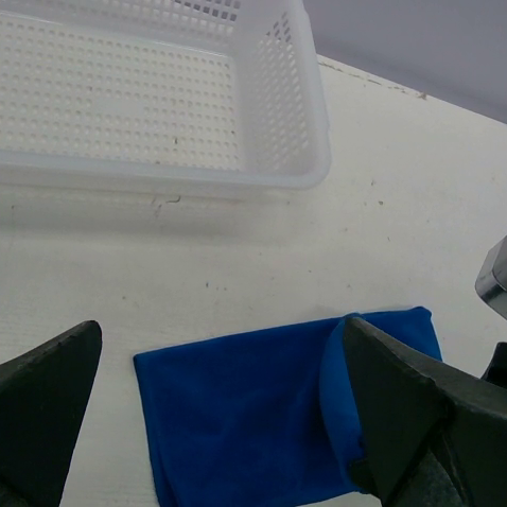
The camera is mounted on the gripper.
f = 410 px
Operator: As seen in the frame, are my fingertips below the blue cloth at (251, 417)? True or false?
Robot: false
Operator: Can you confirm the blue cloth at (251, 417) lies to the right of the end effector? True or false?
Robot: true
